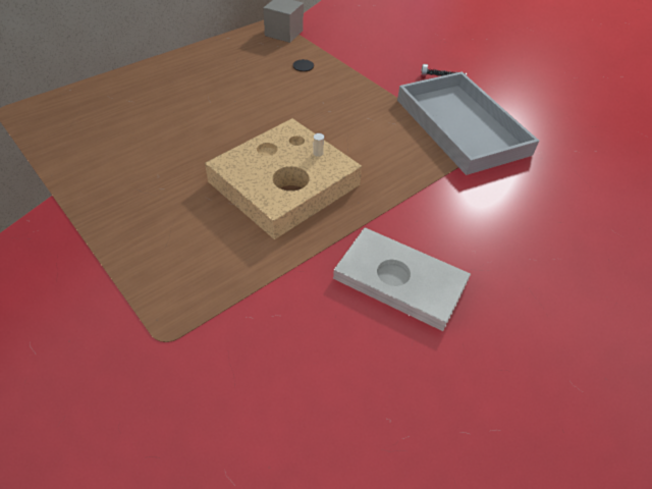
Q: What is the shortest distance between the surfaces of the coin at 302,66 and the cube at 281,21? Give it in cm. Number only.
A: 4.3
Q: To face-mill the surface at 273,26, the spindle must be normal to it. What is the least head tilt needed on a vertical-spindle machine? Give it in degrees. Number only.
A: 90
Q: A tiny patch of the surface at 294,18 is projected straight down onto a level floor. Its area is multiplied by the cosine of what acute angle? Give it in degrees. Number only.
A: 90
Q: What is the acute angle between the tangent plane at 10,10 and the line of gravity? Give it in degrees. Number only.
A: 0
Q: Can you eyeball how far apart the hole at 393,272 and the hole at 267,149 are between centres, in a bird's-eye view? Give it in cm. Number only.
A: 16.2
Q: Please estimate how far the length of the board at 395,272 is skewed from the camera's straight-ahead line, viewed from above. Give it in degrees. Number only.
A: 63
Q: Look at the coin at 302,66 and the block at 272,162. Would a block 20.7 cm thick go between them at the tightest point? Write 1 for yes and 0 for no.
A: 0
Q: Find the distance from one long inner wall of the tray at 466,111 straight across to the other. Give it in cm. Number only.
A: 7.2
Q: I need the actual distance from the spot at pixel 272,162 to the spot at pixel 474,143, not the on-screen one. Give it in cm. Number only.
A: 20.2
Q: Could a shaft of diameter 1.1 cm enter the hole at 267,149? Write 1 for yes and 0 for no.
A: 1
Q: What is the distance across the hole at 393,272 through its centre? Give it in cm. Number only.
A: 2.5
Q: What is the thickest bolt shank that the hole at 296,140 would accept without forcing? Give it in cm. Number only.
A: 1.4
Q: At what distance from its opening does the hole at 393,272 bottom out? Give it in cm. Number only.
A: 0.7
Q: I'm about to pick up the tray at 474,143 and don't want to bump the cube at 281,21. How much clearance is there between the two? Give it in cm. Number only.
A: 16.5
